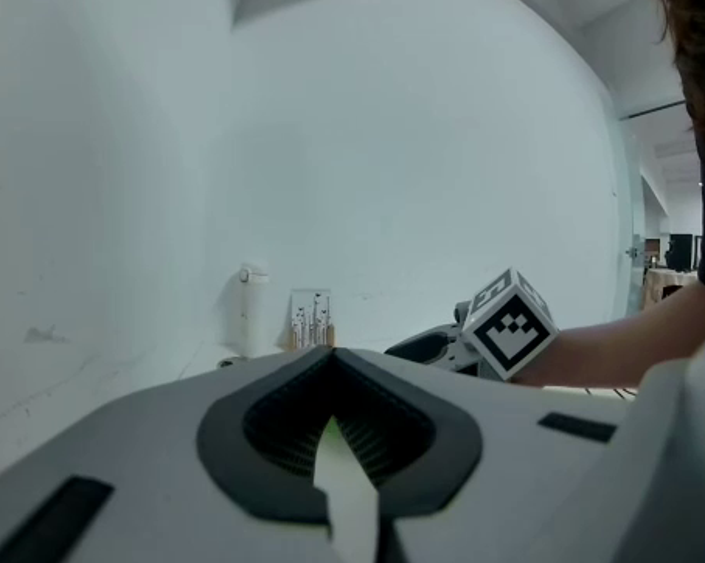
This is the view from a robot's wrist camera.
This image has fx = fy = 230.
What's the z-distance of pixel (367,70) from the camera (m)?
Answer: 0.472
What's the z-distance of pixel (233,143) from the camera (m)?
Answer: 0.414
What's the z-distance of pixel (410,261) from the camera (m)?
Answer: 0.594
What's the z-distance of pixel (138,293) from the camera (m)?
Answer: 0.224
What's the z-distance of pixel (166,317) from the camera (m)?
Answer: 0.300
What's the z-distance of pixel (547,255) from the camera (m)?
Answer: 0.805
